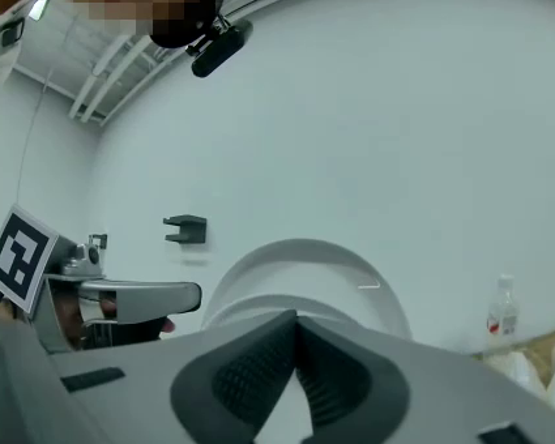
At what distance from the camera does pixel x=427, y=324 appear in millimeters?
367 millimetres.
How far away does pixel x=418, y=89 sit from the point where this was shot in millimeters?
457 millimetres.
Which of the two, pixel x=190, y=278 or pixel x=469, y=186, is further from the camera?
Pixel x=190, y=278.
